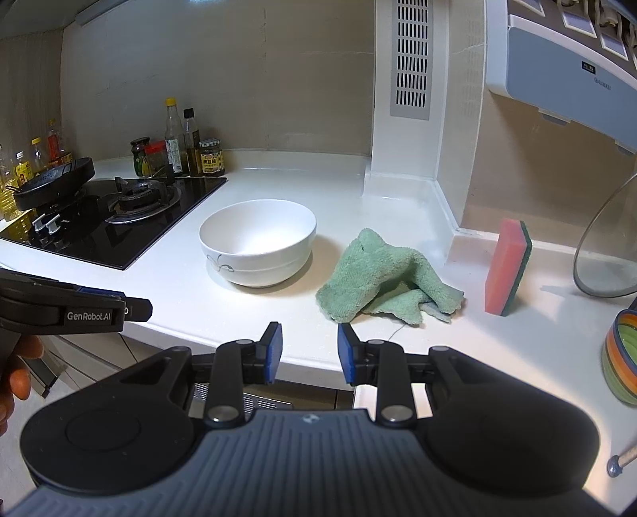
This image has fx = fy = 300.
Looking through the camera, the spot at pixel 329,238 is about 48.5 centimeters away.
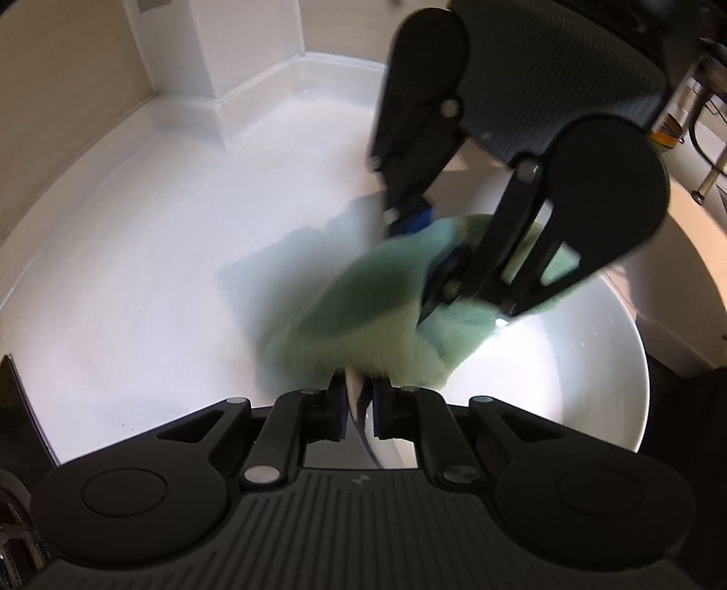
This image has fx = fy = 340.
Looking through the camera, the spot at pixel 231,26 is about 25.7 centimeters away.
